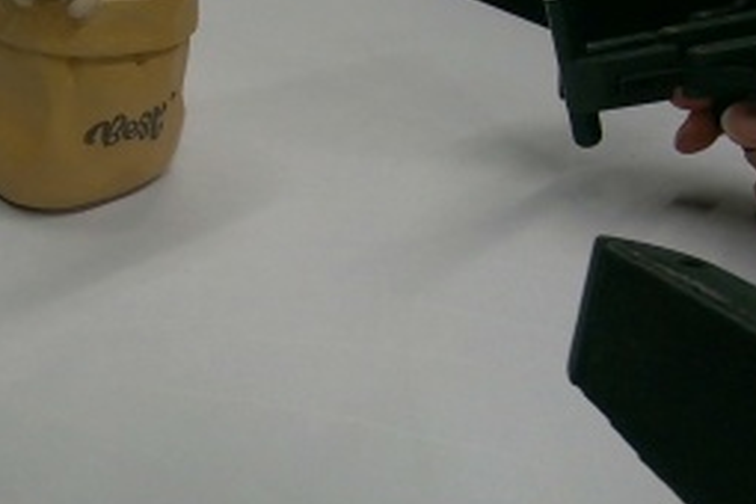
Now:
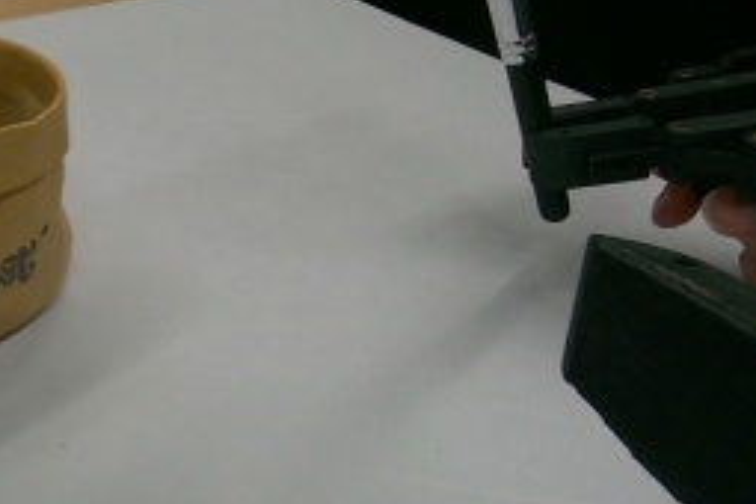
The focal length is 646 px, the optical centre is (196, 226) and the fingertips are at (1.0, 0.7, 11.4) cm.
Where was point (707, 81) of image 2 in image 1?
[722, 18]
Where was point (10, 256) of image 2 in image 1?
[147, 112]
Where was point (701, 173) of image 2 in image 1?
[719, 87]
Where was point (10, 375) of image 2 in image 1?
[127, 223]
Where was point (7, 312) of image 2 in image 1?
[138, 166]
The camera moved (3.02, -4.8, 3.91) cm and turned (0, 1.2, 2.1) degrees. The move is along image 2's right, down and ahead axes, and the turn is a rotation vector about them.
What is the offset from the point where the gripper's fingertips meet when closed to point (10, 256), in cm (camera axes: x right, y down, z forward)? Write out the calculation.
Same point in image 1: (147, 112)
Lens distortion: small
With the camera's turn undone = (147, 112) rotated by (0, -1.2, -2.1) degrees = (129, 114)
Shift in y = 114 − 256 = -142 px
Pixels from centre = 114 − 226 = -112 px
Depth = (focal length × move down − pixels from centre × move ahead) / shift = (646 × (-4.8) − (-112) × 3.91) / (-142) = (-3100.8 − (-437.92)) / (-142) = -2662.88 / (-142) = 18.8 cm
Right of the camera = (x − centre x) × depth / focal length = (10 − 196) × 18.8 / 646 = -5.4 cm
Down from the camera = (y − centre y) × depth / focal length = (256 − 226) × 18.8 / 646 = 0.9 cm
From the fingertips = (right, down, depth) − fingertips = (-5.4, 0.9, 18.8) − (1.0, 0.7, 11.4) = (-6.4, 0.2, 7.4) cm
If I closed now, would that point be between the fingertips? no
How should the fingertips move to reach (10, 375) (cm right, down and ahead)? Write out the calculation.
Same point in image 1: (127, 223)
Lens distortion: small
With the camera's turn undone = (127, 223) rotated by (0, -1.2, -2.1) degrees = (113, 226)
Shift in y = 226 − 375 = -149 px
Pixels from centre = 226 − 226 = 0 px
Depth = (focal length × move down − pixels from centre × move ahead) / shift = (646 × (-4.8) − 0 × 3.91) / (-149) = (-3100.8 − 0) / (-149) = -3100.8 / (-149) = 20.8 cm
Right of the camera = (x − centre x) × depth / focal length = (10 − 196) × 20.8 / 646 = -6.0 cm
Down from the camera = (y − centre y) × depth / focal length = (375 − 226) × 20.8 / 646 = 4.8 cm
From the fingertips = (right, down, depth) − fingertips = (-6.0, 4.8, 20.8) − (1.0, 0.7, 11.4) = (-7.0, 4.1, 9.4) cm
If I closed now, would that point be between the fingertips? no
